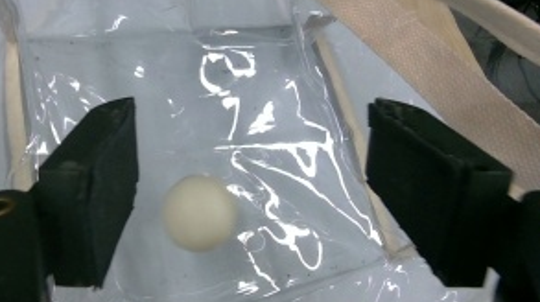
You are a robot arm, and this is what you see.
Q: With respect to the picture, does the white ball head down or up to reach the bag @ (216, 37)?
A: Up.
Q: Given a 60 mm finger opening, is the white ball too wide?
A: No.
